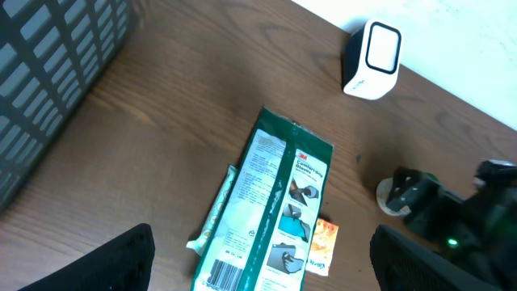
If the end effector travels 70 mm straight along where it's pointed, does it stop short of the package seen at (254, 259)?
yes

